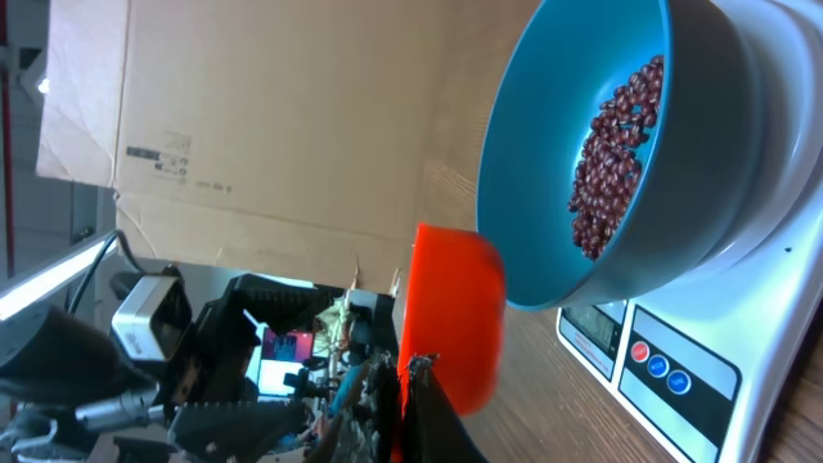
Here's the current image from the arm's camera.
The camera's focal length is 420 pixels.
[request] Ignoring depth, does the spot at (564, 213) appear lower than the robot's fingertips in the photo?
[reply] no
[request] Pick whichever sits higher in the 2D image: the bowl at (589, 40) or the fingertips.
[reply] the bowl at (589, 40)
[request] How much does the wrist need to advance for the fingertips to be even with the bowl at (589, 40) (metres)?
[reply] ~0.188m
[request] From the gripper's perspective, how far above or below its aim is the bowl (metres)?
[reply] 0.071m up
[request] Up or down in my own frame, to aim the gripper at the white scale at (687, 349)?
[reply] down
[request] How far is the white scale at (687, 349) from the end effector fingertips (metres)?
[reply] ~0.173m
